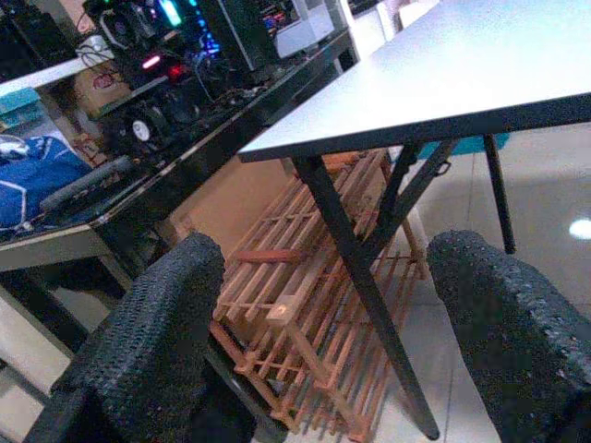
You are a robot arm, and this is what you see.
Based on this photo, what's the distance between the spot at pixel (461,310) and the spot at pixel (184,402) (cm)? Reply in plain English.
Answer:
It's about 6.5 cm.
At what distance from the camera does the spot at pixel (121,335) appear (cm)? Reply in plain English.
Answer:
Approximately 6.3 cm.
At what distance from the camera does the spot at pixel (546,287) appear (cm)? Reply in plain English.
Answer:
About 6.9 cm.
The spot at pixel (405,267) or the spot at pixel (163,265): which one is farther away from the camera? Reply in plain English.
Answer:
I'd go with the spot at pixel (405,267).
Please determine how far apart the spot at pixel (163,265) and the spot at pixel (546,287) are. In cm, please. Reply in plain English.
Answer:
About 7.6 cm apart.
